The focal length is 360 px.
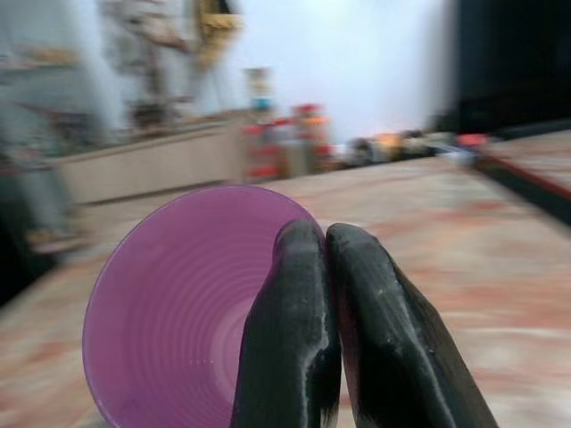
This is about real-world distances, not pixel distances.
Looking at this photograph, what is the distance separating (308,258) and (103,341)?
80 millimetres

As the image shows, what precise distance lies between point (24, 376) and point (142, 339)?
1.347ft

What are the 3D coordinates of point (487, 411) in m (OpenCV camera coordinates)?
(0.031, 0.031, 0.056)

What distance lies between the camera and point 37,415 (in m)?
0.354

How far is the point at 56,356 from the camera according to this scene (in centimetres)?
44.1

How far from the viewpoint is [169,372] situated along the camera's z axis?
126 mm

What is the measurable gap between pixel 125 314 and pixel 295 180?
862 mm

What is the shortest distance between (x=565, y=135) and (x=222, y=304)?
1060mm

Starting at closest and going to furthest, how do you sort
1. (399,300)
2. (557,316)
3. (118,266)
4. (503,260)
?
1. (399,300)
2. (118,266)
3. (557,316)
4. (503,260)

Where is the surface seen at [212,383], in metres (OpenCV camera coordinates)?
(-0.027, 0.064, 0.136)

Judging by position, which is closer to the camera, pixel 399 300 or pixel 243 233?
pixel 399 300

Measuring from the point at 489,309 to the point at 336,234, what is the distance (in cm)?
35.9

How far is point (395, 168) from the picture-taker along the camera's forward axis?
904 mm

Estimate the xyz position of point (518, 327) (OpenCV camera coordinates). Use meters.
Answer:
(0.221, 0.109, 0.342)

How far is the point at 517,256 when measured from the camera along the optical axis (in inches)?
17.67

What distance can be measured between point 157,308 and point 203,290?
0.062 feet

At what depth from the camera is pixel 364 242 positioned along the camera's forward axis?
0.258ft

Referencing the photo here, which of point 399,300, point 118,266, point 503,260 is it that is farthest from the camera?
point 503,260

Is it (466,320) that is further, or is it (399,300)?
(466,320)

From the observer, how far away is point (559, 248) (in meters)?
0.448

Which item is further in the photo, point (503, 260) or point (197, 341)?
point (503, 260)

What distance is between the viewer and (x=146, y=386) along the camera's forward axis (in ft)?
0.381

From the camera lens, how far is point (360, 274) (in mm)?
69
